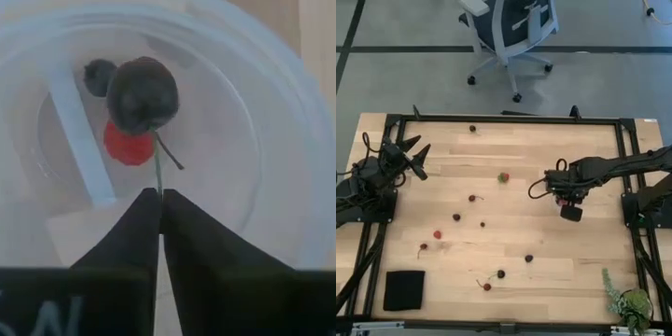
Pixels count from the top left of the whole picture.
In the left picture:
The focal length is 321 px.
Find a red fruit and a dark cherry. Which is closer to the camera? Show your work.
Red fruit: pixel (126, 144), depth ≈ 13.9 cm
Dark cherry: pixel (144, 93), depth ≈ 10.8 cm
Compare the depths: 10.8 < 13.9
Answer: dark cherry
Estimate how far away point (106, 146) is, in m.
0.15
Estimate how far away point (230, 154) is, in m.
0.16
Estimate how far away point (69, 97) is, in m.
0.14
